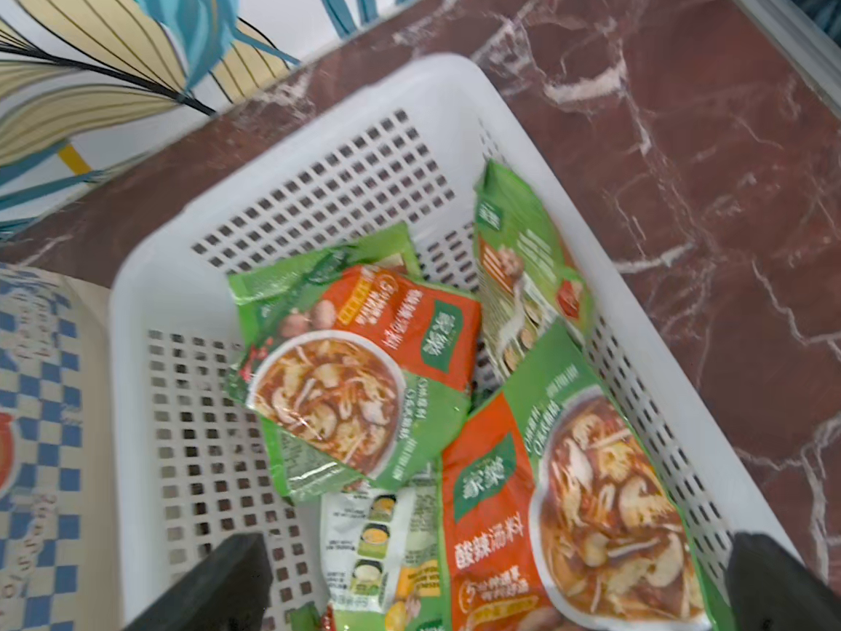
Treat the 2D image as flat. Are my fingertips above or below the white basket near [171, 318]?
Below
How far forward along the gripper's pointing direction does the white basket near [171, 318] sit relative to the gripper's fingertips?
21.4 cm
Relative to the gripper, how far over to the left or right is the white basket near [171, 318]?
Left: 21.5 cm
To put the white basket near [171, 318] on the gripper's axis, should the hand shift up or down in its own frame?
Down
